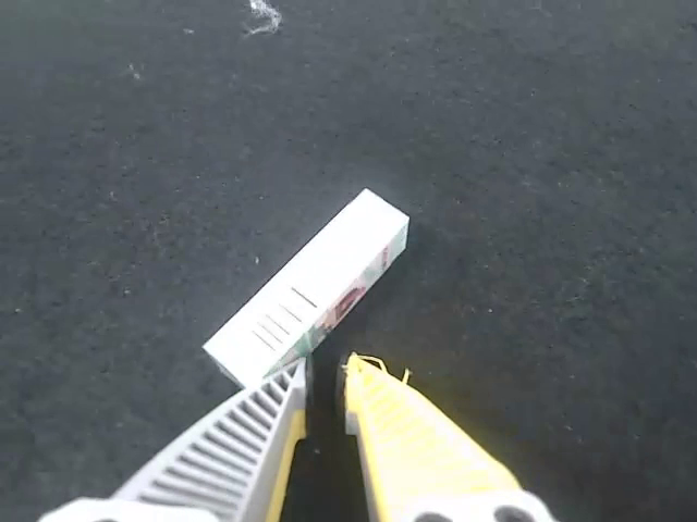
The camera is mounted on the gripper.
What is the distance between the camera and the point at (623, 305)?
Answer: 0.141 m.
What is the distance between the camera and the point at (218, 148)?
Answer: 0.164 m.
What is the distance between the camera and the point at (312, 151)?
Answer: 0.163 m.
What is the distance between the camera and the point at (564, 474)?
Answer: 0.125 m.
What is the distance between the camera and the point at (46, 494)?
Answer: 0.125 m.
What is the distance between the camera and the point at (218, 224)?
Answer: 0.153 m.
